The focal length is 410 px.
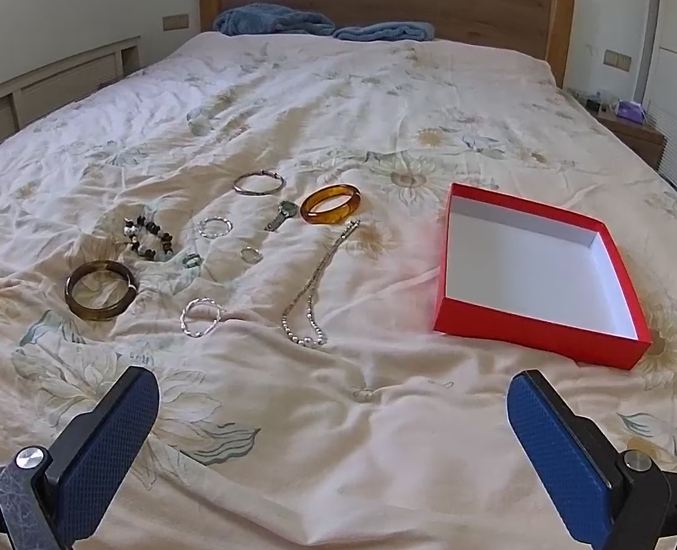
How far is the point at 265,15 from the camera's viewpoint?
1400 mm

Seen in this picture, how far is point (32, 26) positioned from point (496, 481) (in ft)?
6.714

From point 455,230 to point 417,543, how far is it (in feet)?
1.134

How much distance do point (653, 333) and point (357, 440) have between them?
0.322m

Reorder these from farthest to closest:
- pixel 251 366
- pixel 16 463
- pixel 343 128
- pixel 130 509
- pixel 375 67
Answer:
pixel 375 67 → pixel 343 128 → pixel 251 366 → pixel 130 509 → pixel 16 463

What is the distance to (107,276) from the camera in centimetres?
38.2

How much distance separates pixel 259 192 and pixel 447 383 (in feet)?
1.177

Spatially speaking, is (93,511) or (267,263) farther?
(267,263)

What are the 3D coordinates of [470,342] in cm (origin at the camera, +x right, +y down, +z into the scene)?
(10.9, 5.6, 32.3)

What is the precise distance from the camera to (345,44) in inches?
54.12

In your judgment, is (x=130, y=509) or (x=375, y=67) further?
(x=375, y=67)

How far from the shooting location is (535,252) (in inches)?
17.17

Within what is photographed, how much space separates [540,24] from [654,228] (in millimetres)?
1606

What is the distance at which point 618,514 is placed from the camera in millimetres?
51

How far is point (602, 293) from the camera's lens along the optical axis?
0.380 meters

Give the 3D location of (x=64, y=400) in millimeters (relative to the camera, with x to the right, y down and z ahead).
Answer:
(-181, 86, 220)

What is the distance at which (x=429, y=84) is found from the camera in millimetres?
1094

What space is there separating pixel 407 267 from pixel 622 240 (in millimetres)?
308

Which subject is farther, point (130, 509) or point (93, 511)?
point (130, 509)

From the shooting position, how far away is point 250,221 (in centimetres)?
47.6

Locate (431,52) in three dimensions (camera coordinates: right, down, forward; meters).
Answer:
(0.348, -0.824, 1.340)

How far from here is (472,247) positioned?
0.435 meters

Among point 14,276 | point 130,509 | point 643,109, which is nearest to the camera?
point 130,509
